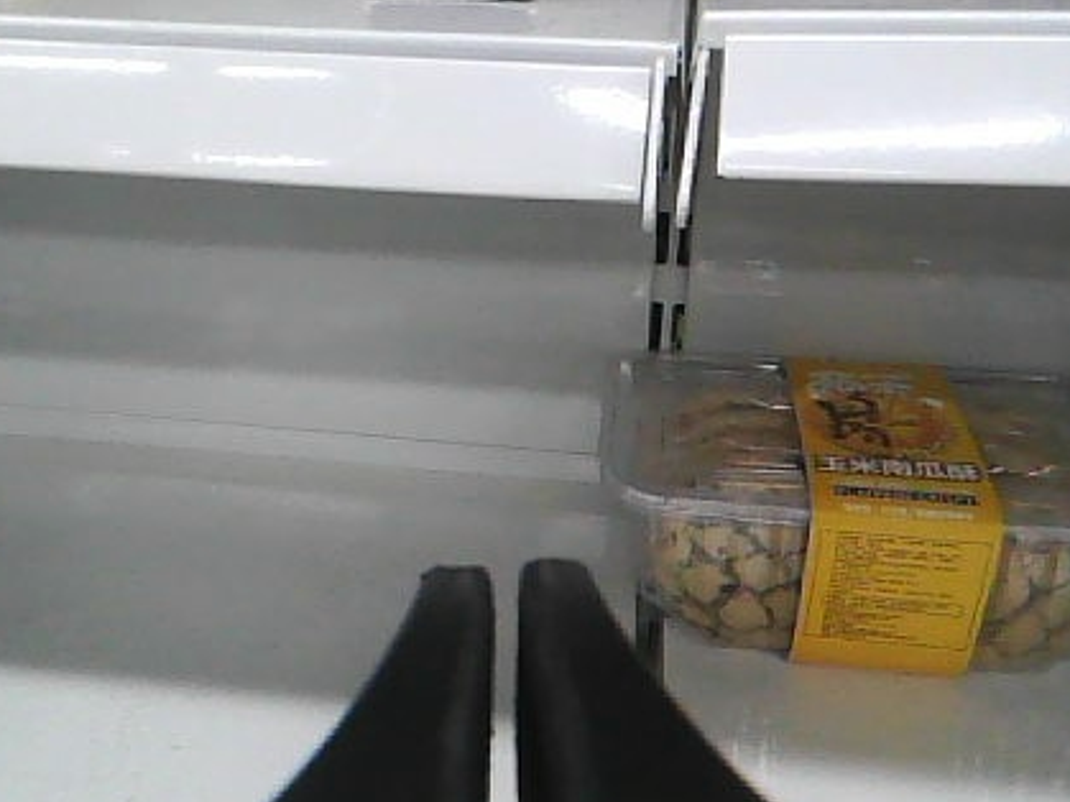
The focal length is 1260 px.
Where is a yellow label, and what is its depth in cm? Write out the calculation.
Pixel: (902, 550)
Endpoints: (812, 517), (1001, 516)
Size in pixels = sqrt((1001 - 812)^2 + (517 - 516)^2) = 189 px
Real size ≈ 7.2 cm
Distance from the camera = focal length * real size / size in pixels = 1260 * 7.2 / 189 = 48.0 cm
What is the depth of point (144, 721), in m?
0.520
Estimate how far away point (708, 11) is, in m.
0.261
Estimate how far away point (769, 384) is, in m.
0.610
